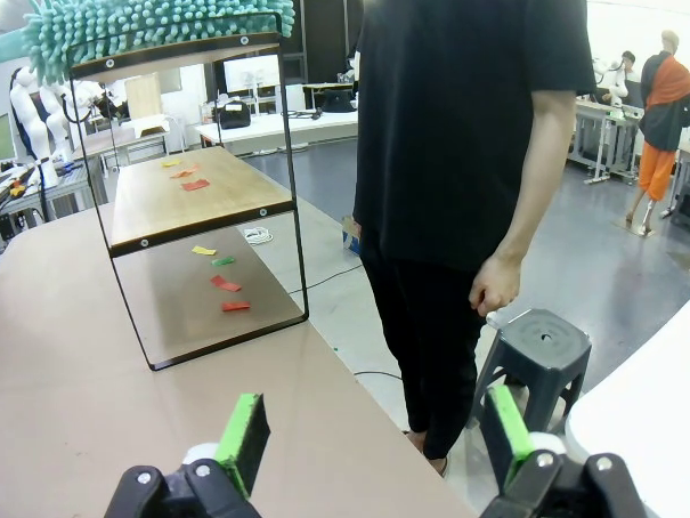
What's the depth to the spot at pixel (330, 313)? 203.6cm
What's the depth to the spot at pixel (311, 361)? 45.2cm
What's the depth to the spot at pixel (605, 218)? 273.2cm
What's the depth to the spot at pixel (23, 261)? 74.5cm
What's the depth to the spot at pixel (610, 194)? 322.5cm
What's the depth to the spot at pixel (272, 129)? 192.9cm
